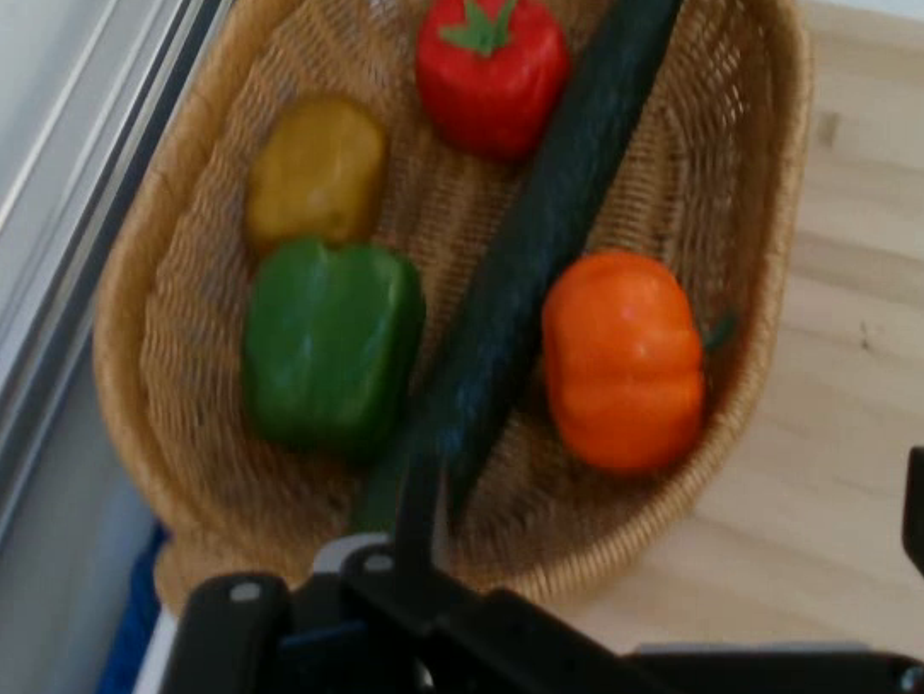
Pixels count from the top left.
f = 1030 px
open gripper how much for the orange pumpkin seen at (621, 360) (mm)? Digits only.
61

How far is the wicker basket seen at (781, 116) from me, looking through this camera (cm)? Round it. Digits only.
42

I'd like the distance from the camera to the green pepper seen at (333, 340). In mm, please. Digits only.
401

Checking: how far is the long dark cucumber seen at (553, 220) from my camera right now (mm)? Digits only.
428

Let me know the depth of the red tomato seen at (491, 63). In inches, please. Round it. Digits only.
18

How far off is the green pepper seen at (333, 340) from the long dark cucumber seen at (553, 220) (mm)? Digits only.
104

